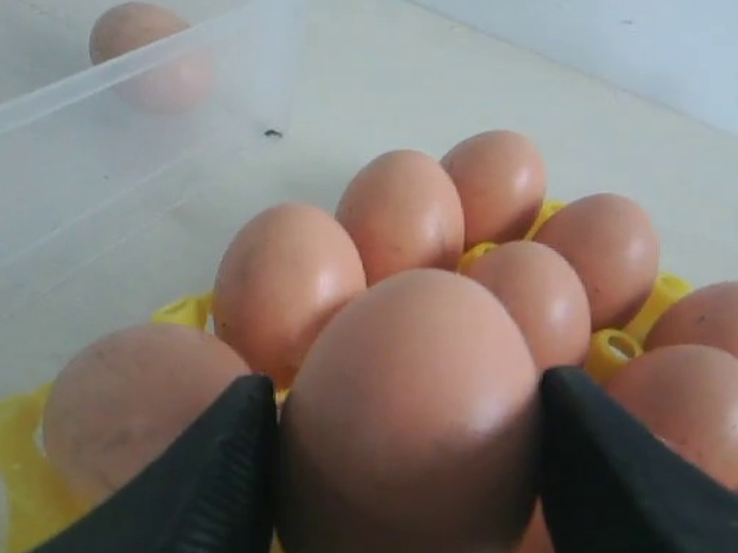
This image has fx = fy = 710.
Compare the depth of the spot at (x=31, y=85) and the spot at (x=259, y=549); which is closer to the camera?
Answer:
The spot at (x=259, y=549)
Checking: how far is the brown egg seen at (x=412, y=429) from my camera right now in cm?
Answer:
Around 9.5 cm
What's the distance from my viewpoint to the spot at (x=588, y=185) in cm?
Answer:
Around 36.9 cm
